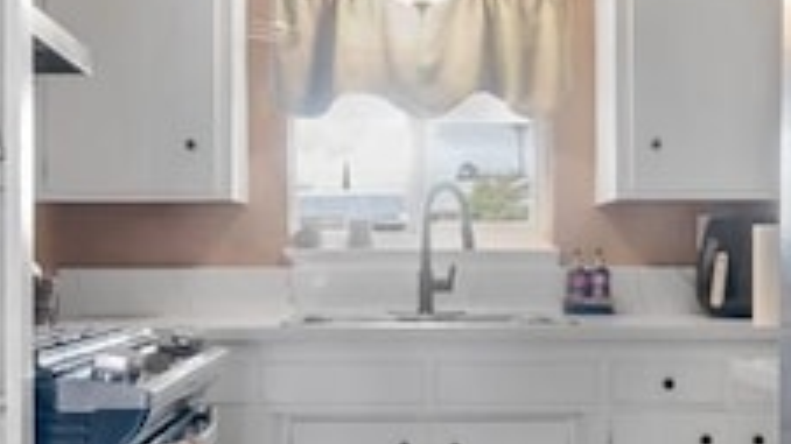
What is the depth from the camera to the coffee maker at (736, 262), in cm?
338.5
